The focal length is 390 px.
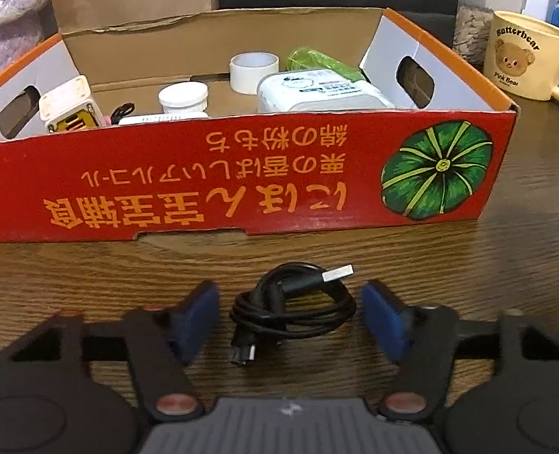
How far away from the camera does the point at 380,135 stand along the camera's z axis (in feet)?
0.537

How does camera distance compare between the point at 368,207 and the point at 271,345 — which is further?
the point at 368,207

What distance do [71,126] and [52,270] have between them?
0.334 ft

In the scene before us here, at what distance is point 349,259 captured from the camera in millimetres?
192

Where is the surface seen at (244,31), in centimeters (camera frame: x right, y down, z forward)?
(-3.4, -18.4, 33.6)

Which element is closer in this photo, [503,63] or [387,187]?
[387,187]

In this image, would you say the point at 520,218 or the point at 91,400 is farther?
the point at 520,218

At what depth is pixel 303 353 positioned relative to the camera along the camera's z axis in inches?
6.13

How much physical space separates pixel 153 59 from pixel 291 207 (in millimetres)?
257

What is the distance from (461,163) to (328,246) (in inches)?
3.12

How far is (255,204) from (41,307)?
12.3cm

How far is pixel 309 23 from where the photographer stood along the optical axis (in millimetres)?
334

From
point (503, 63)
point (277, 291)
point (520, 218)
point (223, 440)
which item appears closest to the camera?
point (223, 440)

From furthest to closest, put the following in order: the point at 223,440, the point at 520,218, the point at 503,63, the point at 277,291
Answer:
the point at 503,63, the point at 520,218, the point at 277,291, the point at 223,440

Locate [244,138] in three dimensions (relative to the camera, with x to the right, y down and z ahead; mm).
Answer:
(-15, -37, 160)

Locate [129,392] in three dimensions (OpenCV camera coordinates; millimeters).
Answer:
(-60, 68, 139)

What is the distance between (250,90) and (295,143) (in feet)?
0.633

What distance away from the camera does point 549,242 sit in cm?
19.3

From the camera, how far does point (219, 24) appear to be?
1.082 feet

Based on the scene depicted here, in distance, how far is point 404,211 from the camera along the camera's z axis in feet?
0.648

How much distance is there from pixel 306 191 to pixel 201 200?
0.165ft

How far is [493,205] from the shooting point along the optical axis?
21.9 centimetres

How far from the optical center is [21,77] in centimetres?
25.6
